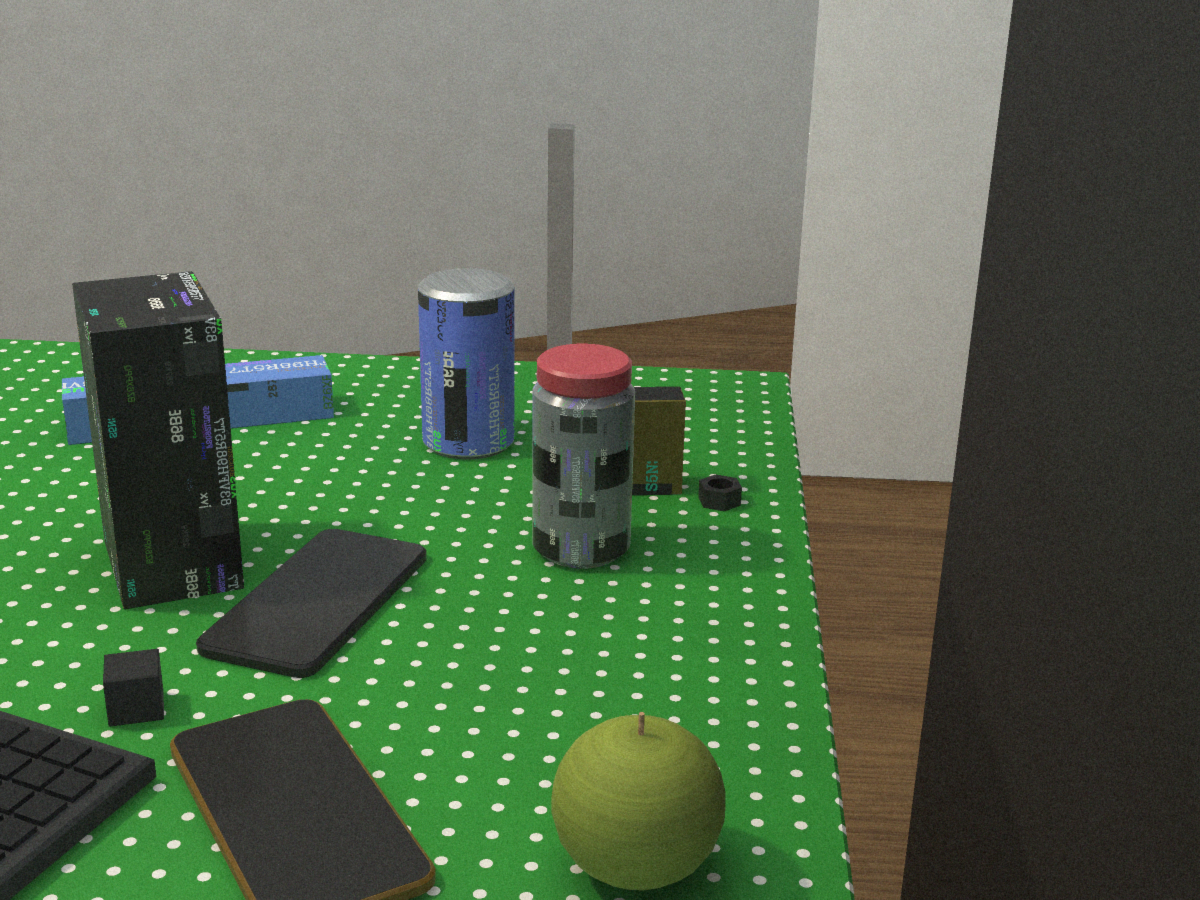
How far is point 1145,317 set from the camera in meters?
0.761

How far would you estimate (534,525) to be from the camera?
0.930 m

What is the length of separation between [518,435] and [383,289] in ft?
8.741

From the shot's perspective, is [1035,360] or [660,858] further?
[1035,360]

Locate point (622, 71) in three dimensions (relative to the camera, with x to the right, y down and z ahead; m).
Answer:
(0.055, -0.931, 3.739)

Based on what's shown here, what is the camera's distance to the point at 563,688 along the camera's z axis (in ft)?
2.636

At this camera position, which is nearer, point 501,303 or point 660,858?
point 660,858

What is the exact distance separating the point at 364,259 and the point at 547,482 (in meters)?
2.844

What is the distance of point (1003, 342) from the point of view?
1.101 meters

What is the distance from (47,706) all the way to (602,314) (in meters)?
3.248

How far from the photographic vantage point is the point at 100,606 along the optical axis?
872 mm

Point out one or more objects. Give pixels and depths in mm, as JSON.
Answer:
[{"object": "jar", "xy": [582, 455], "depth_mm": 888}, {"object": "can", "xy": [467, 362], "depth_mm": 1036}]

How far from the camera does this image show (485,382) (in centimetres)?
104.5

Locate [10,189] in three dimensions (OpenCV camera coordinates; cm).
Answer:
(-126.9, -56.1, 327.5)

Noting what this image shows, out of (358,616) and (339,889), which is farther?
(358,616)

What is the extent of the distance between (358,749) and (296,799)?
0.184 ft

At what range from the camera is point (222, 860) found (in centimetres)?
67.1

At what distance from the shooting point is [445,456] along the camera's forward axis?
3.517 feet
